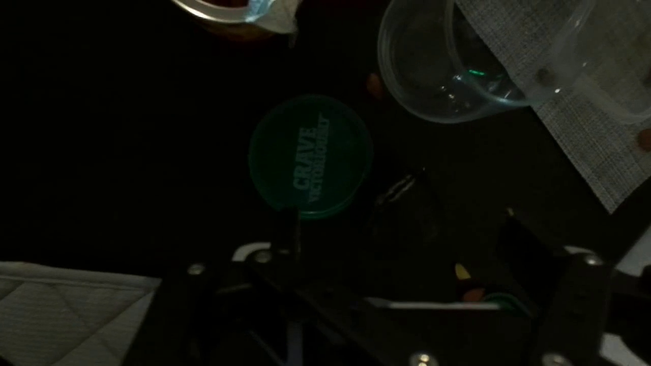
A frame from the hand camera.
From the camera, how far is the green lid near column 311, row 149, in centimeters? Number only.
26.1
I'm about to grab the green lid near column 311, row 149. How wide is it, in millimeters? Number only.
83
